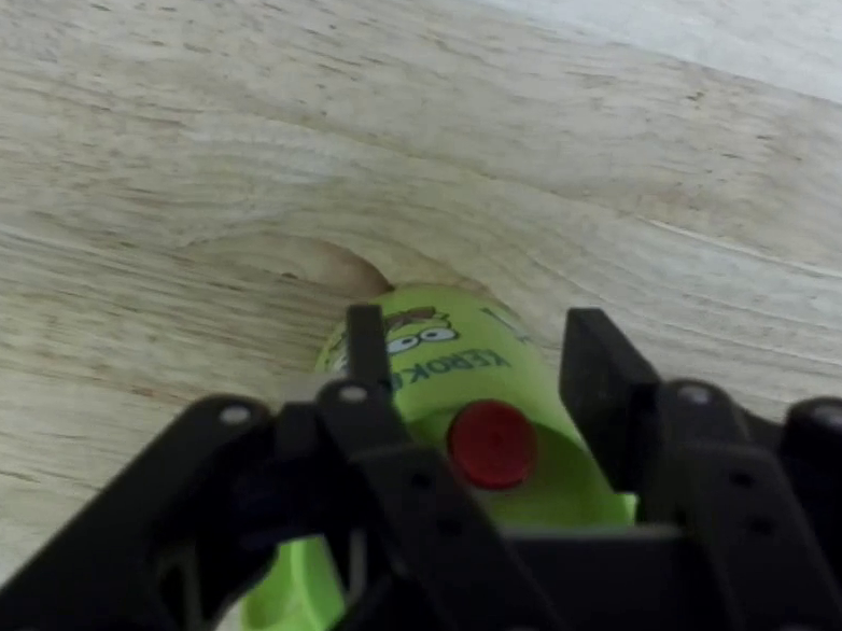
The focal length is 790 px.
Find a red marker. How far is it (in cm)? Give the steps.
Location: (494, 446)
Edges: (492, 400), (492, 490)
Size in the image = 490 - 400 = 90 px
Real size ≈ 1.8 cm
Depth = focal length × real size / size in the image = 790 × 1.8 / 90 = 15.8 cm
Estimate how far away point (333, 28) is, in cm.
24.9
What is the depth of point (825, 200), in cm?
26.2
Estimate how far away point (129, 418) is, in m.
0.287
